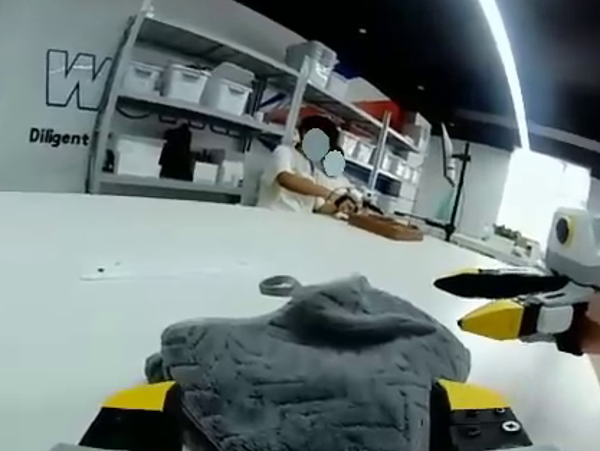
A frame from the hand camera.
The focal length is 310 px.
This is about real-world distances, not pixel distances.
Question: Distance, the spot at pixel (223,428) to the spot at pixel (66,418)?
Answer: 12.4 cm

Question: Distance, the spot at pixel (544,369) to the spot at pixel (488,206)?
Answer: 510.5 cm

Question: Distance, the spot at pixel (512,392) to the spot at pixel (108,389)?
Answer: 42.5 cm

